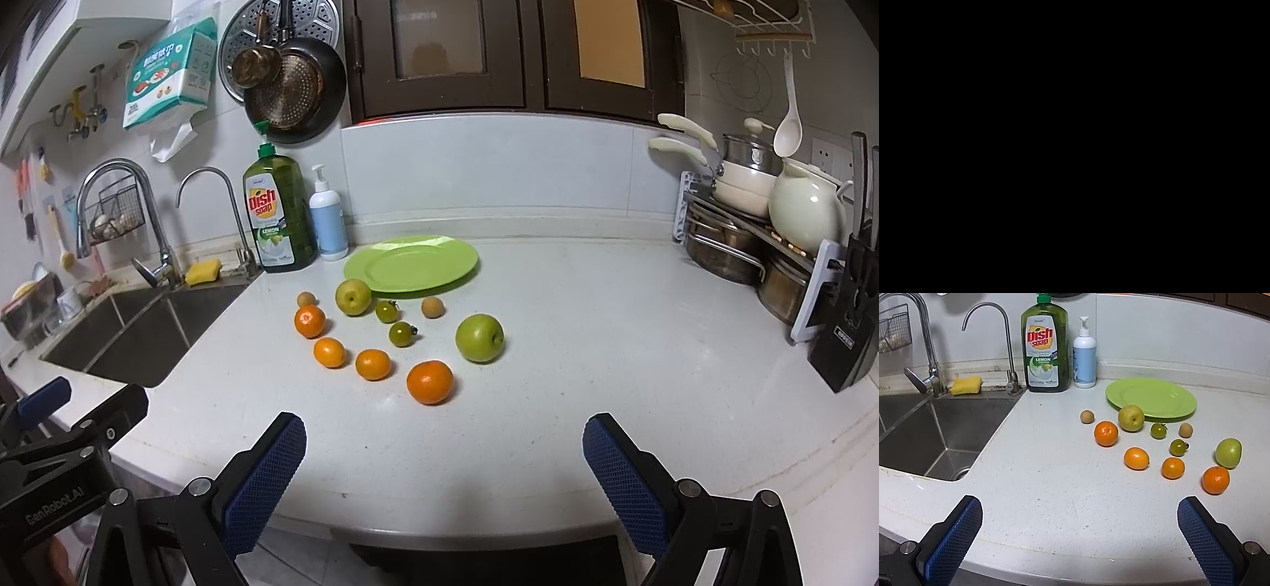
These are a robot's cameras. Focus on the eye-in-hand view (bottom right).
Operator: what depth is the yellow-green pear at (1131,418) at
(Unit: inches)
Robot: I'd estimate 16.5 in.
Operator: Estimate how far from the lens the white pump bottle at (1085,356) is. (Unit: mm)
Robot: Maybe 571 mm.
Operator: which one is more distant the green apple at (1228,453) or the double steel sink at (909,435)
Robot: The farther one is the double steel sink.
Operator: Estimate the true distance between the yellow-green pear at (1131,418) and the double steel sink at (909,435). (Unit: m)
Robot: The distance is about 0.612 m.
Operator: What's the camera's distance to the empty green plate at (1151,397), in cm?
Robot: Around 56.7 cm.
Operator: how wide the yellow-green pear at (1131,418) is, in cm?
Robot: The yellow-green pear at (1131,418): about 5.0 cm.
